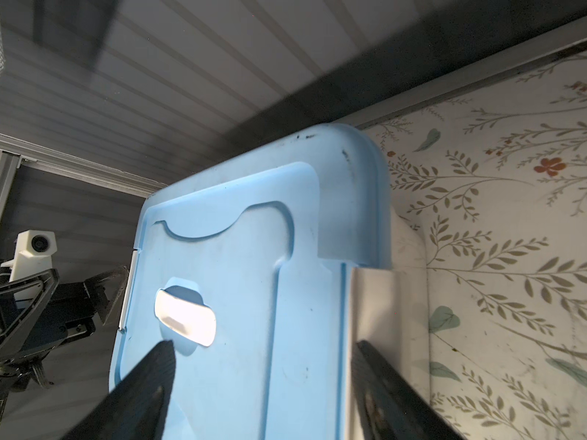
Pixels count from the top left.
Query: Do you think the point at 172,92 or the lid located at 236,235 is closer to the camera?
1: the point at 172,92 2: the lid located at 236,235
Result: 2
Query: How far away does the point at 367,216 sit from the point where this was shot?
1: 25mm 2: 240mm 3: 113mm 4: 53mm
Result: 3
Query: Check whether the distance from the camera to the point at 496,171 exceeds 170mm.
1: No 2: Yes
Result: 2
